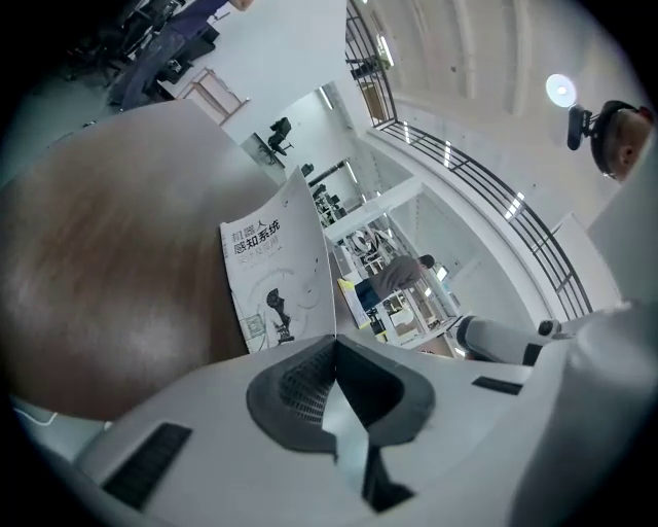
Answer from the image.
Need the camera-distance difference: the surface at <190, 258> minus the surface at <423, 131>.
-8.5 feet
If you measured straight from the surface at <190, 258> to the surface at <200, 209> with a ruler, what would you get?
0.4 feet
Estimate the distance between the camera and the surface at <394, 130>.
10.7 feet
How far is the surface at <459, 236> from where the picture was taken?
7.8 feet
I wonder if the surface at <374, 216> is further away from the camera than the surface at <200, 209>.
Yes
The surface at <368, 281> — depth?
5.8 feet
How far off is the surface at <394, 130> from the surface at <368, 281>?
14.0 feet
